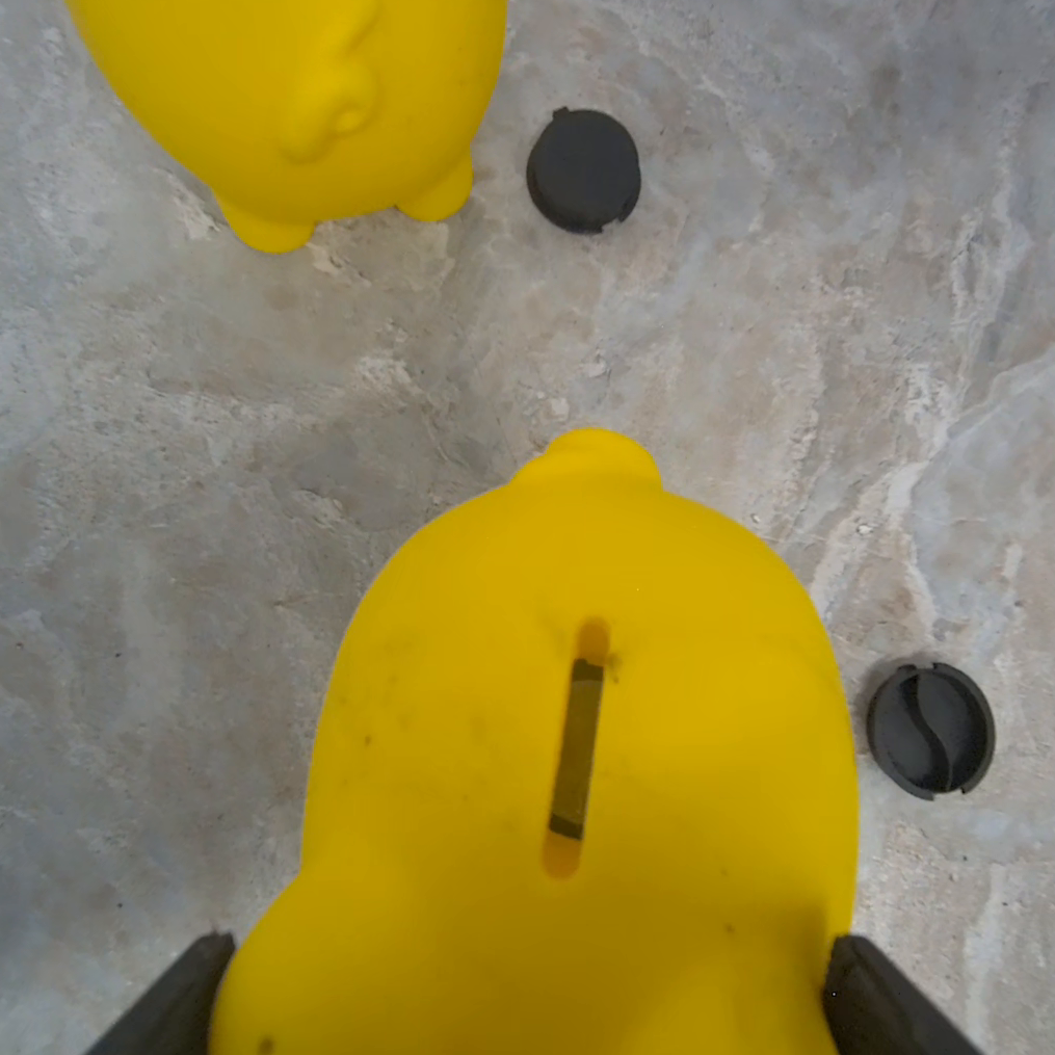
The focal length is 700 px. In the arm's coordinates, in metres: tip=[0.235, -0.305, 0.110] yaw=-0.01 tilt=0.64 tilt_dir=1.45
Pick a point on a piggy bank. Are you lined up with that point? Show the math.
Piggy bank: pixel (299, 57)
Going straight down, the gripper lands at: (538, 965)
Gap right in the image ≈ -0.043 m
Gap up in the image ≈ 0.145 m
Image right, in the arm's axes = (cos(yaw), sin(yaw)) = (cos(-0.01), sin(-0.01)) = (1.000, -0.010)
Image up, in the arm's axes = (-sin(yaw), cos(yaw)) = (0.010, 1.000)
Move = gap right × image right + gap up × image up = -0.043 × (1.000, -0.010) + 0.145 × (0.010, 1.000) = (-0.042, 0.145) m
Target = tip + move = (0.235, -0.305) + (-0.042, 0.145) = (0.193, -0.160) m
Length of the move = √((-0.042)² + 0.145²) = 0.151 m
Lined up (within 0.02 m)? 0.151 ≥ 0.02, so no
